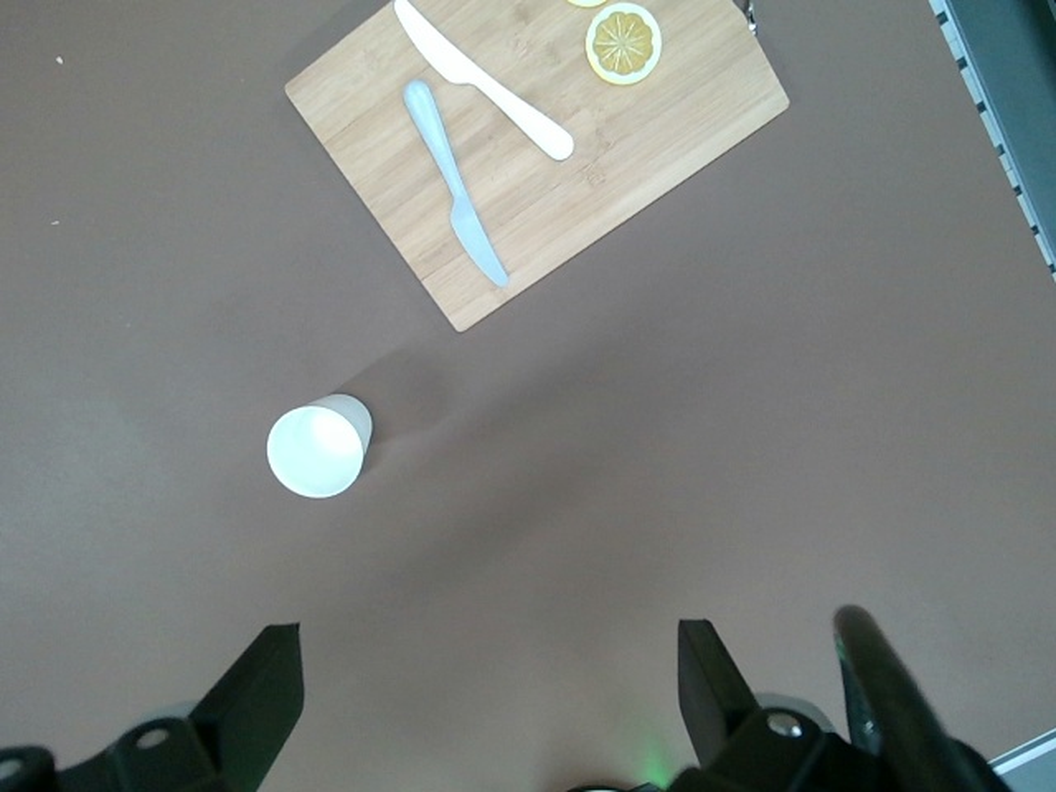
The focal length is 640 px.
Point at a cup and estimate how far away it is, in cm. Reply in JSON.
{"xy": [317, 444], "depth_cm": 51.3}
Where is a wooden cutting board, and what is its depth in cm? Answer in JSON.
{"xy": [650, 132], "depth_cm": 51.3}
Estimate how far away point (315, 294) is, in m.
0.554
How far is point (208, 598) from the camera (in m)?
0.627
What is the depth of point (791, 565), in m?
0.625
